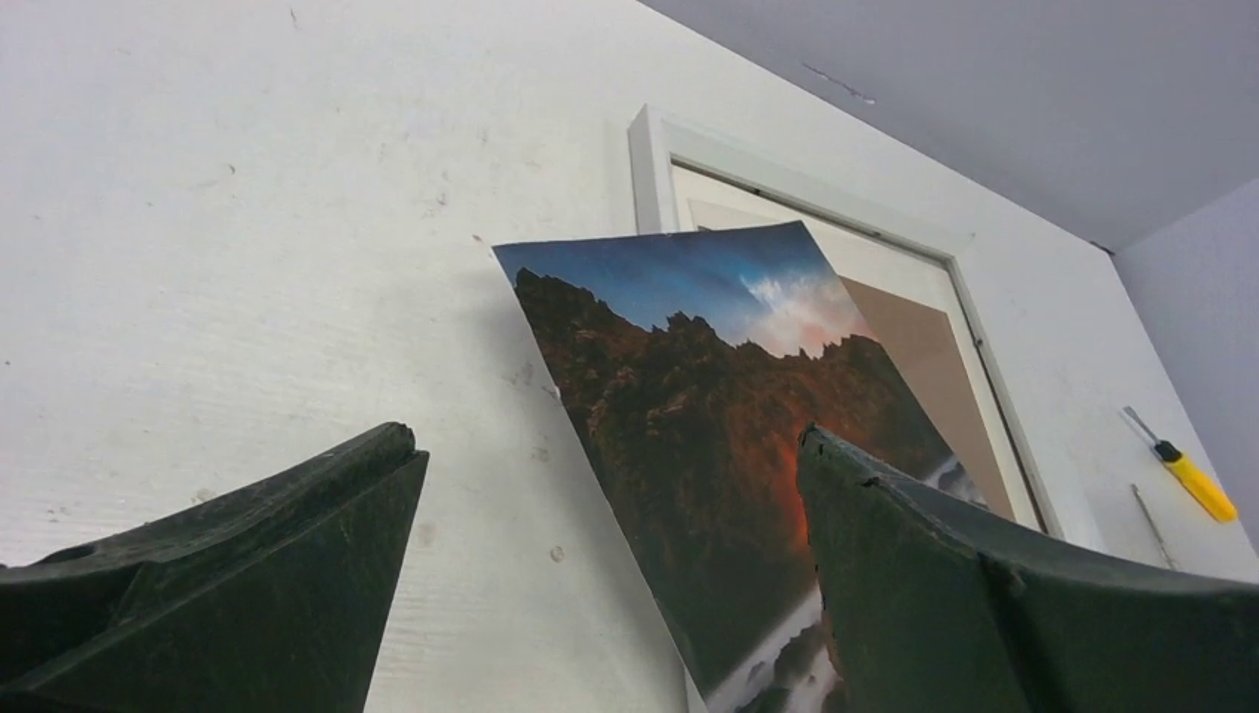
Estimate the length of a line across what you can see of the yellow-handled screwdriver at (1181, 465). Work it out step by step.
Physical size ~ 14.0 cm
Edges: (1126, 406), (1231, 518)
Size in the image = sqrt((1231 - 1126)**2 + (518 - 406)**2) = 154 px
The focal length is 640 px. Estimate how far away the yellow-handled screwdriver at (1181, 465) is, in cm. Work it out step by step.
Distance from the camera = focal length * physical size / size in the image = 640 * 14.0 / 154 = 58.2 cm
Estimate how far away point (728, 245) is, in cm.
41.3
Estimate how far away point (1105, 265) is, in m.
0.79
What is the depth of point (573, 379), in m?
0.28
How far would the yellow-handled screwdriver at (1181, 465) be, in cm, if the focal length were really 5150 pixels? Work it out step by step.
Distance from the camera = focal length * physical size / size in the image = 5150 * 14.0 / 154 = 468.2 cm
